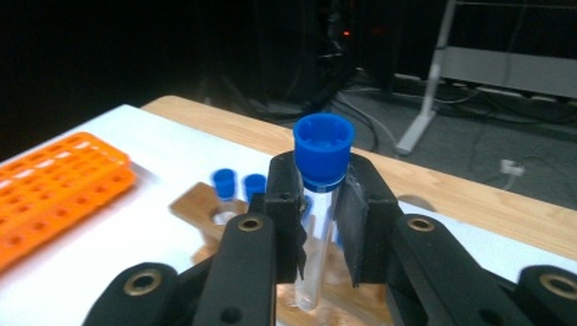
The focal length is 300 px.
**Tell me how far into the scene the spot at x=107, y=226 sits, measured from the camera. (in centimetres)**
Its depth is about 34.1 cm.

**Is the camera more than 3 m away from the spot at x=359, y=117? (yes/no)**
No.

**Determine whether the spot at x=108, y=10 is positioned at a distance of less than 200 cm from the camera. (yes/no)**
Yes.

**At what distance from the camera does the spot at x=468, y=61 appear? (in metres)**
It's about 1.403 m away.

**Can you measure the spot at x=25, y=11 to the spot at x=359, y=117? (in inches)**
Close to 58.4 in.

